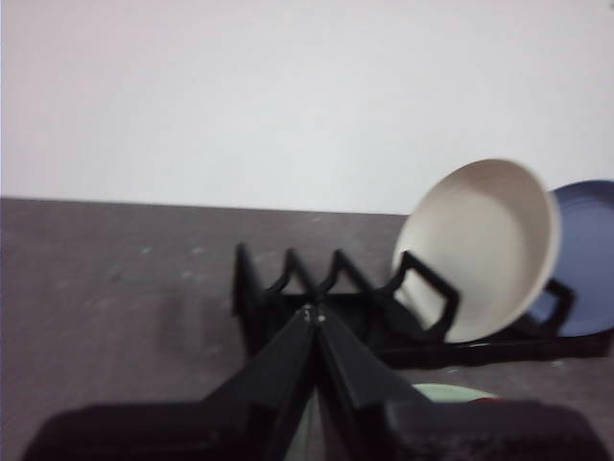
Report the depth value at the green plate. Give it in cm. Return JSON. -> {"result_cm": 34.9}
